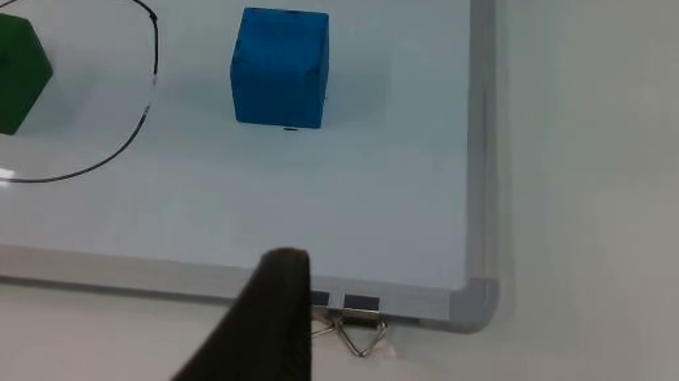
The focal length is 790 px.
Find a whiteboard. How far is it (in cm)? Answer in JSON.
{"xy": [153, 192], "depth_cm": 43.9}
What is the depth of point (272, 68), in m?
0.427
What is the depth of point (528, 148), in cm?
46.4
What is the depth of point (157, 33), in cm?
51.6
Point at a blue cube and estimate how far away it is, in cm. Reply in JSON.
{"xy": [281, 55], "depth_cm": 43.2}
